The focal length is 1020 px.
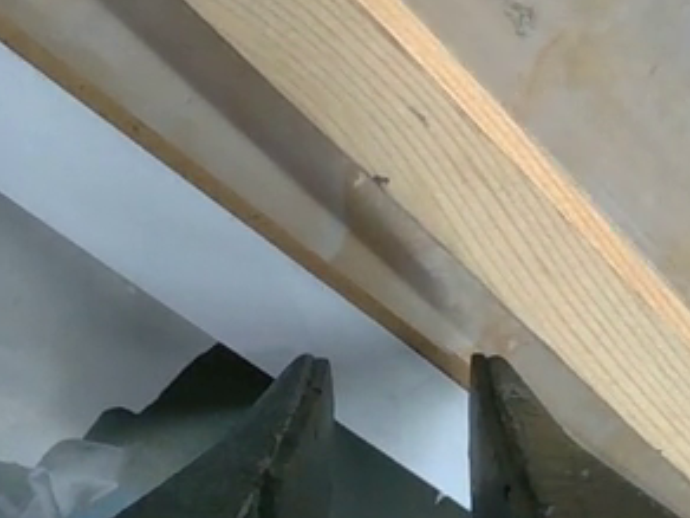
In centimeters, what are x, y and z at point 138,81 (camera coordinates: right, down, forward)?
(-2.7, -2.4, 13.8)

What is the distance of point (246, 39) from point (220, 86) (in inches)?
0.73

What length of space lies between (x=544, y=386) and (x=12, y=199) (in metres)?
0.086

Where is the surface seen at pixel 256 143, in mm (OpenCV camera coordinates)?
(-12, -16, 144)

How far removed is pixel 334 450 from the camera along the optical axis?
0.159 m

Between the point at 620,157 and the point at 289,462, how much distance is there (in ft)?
0.267

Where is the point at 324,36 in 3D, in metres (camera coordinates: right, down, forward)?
(-0.002, -0.027, 0.123)

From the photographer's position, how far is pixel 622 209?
161 mm

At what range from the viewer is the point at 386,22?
0.405ft

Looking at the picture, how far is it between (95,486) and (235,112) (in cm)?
5.9

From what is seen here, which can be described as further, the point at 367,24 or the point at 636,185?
the point at 636,185

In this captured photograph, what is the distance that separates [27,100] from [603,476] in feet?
0.280

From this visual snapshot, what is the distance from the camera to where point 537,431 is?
0.362ft

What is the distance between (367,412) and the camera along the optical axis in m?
0.158

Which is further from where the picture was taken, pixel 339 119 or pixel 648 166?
pixel 648 166

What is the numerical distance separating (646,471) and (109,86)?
105mm

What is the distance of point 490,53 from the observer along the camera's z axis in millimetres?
148

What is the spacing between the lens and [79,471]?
0.152m

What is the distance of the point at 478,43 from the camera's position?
5.81 inches

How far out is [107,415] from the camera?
150mm
